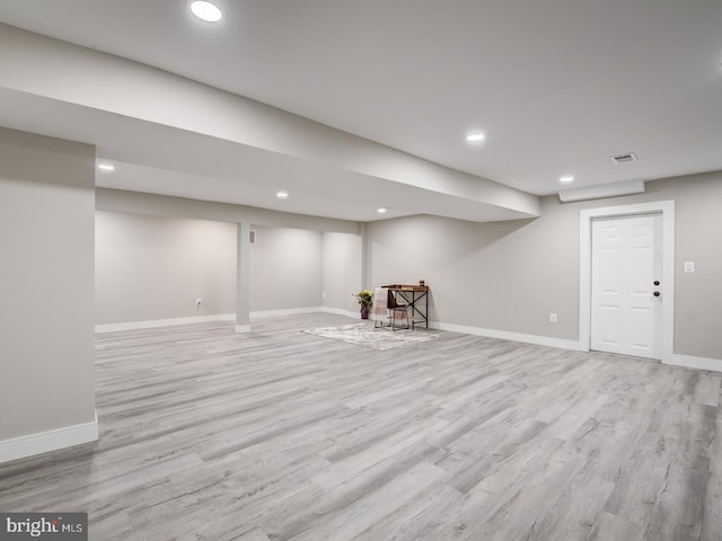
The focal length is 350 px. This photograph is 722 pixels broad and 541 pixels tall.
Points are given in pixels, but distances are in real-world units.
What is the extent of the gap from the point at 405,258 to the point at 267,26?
6.33 m

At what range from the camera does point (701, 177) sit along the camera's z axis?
14.1 ft

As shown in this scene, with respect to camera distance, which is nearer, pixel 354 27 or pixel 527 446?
pixel 354 27

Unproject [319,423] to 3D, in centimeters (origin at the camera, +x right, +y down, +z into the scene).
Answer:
(-32, 120, 274)

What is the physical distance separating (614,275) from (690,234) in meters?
0.97

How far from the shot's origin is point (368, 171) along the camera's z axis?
3.29 m

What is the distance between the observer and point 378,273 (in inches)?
332

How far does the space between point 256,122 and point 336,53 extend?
87 cm

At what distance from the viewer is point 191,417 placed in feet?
9.30

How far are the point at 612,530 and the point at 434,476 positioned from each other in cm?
85

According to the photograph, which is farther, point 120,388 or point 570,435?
point 120,388

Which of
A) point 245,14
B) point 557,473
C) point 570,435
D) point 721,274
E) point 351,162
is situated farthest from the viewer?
point 721,274

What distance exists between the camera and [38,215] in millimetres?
2301

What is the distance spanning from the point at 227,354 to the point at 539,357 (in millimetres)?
4344

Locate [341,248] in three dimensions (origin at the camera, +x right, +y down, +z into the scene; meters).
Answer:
(-0.53, -0.59, 9.38)

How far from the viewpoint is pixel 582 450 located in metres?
2.37

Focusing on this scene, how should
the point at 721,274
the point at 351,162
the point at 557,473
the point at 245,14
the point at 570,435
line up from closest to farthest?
1. the point at 245,14
2. the point at 557,473
3. the point at 570,435
4. the point at 351,162
5. the point at 721,274

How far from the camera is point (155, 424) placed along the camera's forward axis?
271 centimetres

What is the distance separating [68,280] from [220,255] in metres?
5.63

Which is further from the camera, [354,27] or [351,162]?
[351,162]

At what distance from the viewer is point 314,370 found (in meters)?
4.15

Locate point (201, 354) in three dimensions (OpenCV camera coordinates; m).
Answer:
(-2.23, 1.17, 4.87)

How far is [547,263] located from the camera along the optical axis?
5.62 metres
